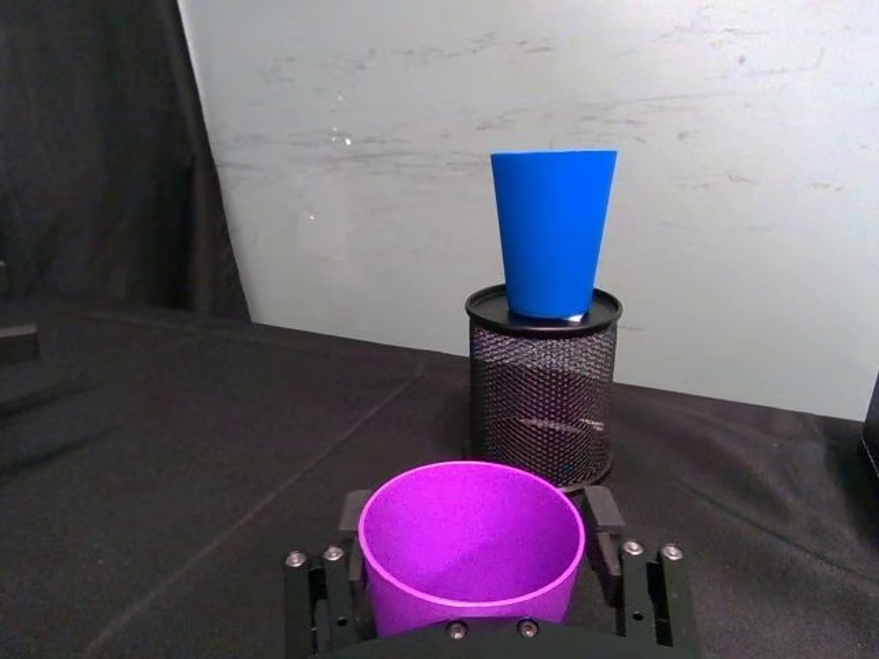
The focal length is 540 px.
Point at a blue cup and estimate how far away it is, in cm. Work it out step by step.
Location: (551, 192)
Opposite edges: (500, 234), (602, 234)
Apparent span = 602 - 500 = 102 px
True span ~ 5.0 cm
Distance from the camera = focal length * true span / apparent span = 540 * 5.0 / 102 = 26.5 cm
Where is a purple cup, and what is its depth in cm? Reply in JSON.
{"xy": [462, 538], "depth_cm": 16.1}
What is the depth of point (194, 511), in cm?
28.6
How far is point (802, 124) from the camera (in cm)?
52.4
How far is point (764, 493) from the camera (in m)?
0.287
